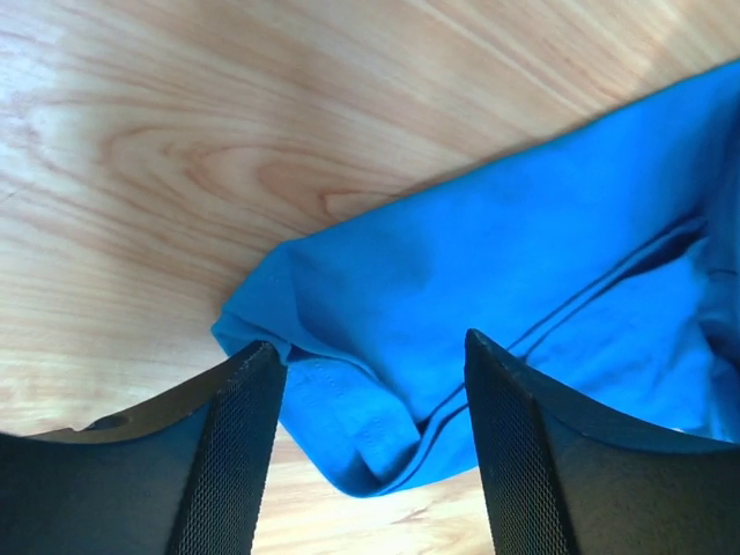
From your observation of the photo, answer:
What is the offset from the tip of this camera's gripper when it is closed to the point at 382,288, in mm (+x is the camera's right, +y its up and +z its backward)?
(3, 18, -8)

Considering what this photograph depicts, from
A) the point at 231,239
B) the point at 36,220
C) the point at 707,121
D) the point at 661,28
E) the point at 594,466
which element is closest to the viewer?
the point at 594,466

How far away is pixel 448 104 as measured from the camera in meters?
0.134

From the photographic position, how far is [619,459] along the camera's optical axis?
5.5 centimetres

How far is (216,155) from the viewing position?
0.378 ft

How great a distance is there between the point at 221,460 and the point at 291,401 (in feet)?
0.267

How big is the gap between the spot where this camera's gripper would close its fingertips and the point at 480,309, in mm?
56

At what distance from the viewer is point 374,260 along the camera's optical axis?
0.149m

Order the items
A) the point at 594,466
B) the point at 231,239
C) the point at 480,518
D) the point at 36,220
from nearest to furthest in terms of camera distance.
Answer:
1. the point at 594,466
2. the point at 36,220
3. the point at 231,239
4. the point at 480,518

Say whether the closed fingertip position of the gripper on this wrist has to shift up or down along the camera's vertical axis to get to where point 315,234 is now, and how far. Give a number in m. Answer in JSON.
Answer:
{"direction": "up", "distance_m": 0.035}

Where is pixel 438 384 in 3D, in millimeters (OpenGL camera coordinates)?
(27, -45, -197)

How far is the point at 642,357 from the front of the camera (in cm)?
25.2

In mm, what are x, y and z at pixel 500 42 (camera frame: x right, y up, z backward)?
(35, 69, -130)

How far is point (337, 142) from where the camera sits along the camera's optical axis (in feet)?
0.414

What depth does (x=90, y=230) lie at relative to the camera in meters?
0.113

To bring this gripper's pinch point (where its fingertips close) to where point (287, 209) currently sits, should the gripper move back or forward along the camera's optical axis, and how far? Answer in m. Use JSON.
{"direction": "back", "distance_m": 0.018}

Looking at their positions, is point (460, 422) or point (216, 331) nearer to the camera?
point (216, 331)

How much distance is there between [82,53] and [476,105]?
0.103 meters

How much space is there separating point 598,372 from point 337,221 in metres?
0.180

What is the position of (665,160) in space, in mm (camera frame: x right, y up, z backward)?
(117, 49, -181)

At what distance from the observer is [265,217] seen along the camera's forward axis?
0.425 ft

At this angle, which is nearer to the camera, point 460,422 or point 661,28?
point 661,28

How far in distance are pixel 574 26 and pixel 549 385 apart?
110 mm

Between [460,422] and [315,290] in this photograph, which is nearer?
[315,290]

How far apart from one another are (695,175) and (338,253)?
6.40 inches

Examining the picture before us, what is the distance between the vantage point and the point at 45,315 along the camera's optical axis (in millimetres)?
119

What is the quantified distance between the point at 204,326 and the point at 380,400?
7.7cm
